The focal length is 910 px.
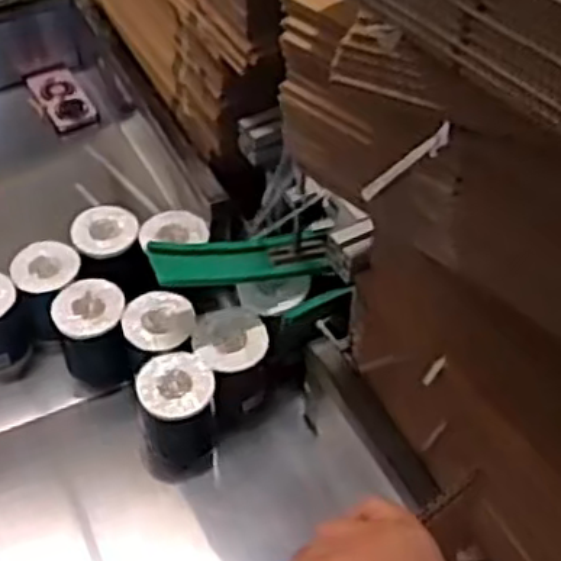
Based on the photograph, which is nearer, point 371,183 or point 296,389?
point 371,183

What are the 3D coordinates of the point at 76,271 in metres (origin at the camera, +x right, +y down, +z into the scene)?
(-0.270, -0.012, 1.199)

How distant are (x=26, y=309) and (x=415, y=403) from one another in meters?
0.539

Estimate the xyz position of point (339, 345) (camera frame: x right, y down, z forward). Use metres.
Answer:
(0.070, 0.078, 1.100)

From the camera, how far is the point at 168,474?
1.126m

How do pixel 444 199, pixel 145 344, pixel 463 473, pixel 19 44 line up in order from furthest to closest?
1. pixel 19 44
2. pixel 145 344
3. pixel 463 473
4. pixel 444 199

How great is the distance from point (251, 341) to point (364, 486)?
22.0 centimetres

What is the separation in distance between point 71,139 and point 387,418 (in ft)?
2.832

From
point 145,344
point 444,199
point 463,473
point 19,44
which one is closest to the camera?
point 444,199

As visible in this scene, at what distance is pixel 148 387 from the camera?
106.3cm

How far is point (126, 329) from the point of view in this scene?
1.124 meters

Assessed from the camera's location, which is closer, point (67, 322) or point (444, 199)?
point (444, 199)

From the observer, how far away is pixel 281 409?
117.3 centimetres

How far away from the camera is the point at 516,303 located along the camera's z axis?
2.417ft

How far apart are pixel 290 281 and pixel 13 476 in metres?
0.424

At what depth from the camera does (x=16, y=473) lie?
111.0 cm

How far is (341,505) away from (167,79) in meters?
0.613

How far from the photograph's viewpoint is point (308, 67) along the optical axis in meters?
0.770

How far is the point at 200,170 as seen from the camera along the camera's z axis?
1.269m

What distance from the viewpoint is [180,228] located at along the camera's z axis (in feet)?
4.018

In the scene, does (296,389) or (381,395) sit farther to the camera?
(296,389)

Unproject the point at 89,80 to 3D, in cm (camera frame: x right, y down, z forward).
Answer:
(-33.1, -34.4, 159.5)

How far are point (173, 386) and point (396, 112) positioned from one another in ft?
1.575
